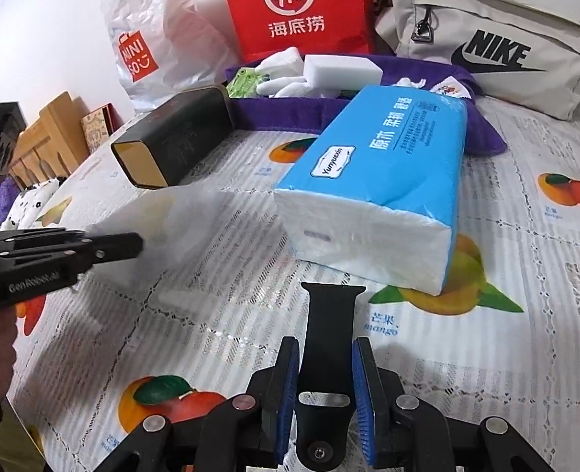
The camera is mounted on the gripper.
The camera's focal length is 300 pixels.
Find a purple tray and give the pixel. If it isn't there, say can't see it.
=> x=272, y=118
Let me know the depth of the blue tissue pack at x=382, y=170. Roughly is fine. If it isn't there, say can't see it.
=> It's about 0.13 m away.
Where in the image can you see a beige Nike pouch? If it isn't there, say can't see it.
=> x=496, y=46
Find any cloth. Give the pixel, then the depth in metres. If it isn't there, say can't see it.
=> x=176, y=223, 0.22 m
